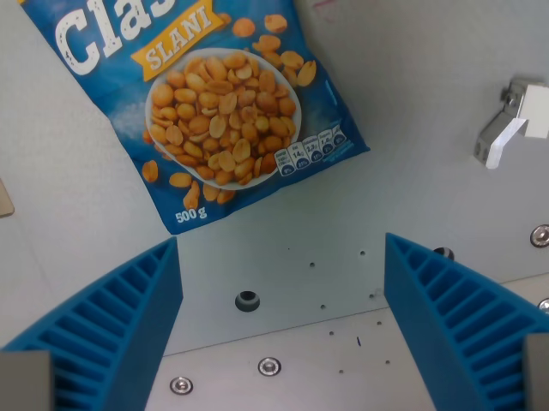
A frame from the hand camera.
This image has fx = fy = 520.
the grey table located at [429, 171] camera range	34.0 cm
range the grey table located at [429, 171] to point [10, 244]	28.5 cm
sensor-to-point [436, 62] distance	30.9 cm
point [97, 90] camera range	29.1 cm
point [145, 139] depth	30.7 cm
